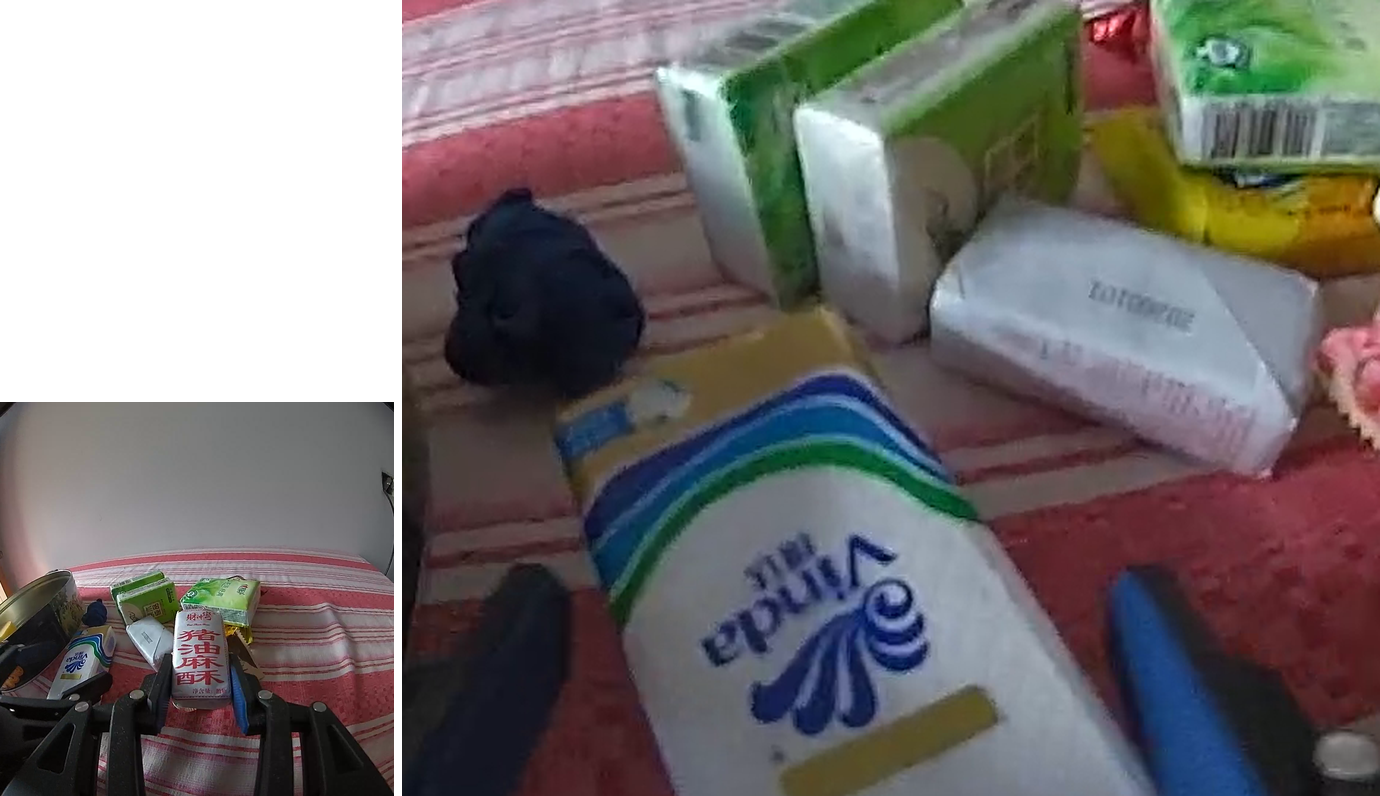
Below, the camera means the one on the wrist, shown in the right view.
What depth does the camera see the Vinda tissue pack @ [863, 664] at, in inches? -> 4.1 in
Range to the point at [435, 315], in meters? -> 0.198 m
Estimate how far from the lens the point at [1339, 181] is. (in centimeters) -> 17.3 cm
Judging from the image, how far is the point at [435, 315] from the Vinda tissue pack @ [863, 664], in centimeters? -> 15.1 cm
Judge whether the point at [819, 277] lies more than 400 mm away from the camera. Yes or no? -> No
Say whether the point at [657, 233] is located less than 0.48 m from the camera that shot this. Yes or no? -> Yes
